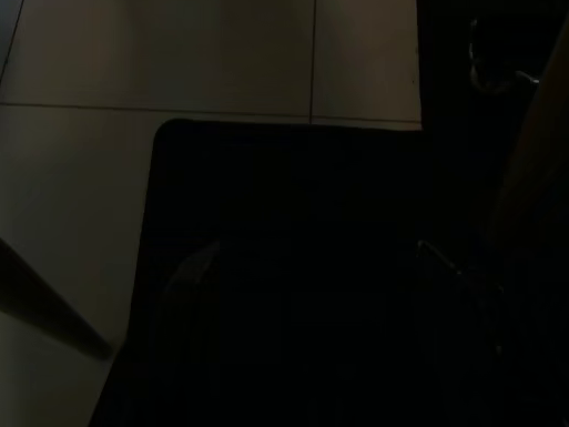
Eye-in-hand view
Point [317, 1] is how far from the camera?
893 mm

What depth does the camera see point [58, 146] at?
831 mm

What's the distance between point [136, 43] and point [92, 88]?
123 mm

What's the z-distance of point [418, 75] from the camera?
840 mm

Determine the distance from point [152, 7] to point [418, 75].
543 mm

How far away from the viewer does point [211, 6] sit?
898 mm

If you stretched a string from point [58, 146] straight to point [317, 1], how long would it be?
570 mm

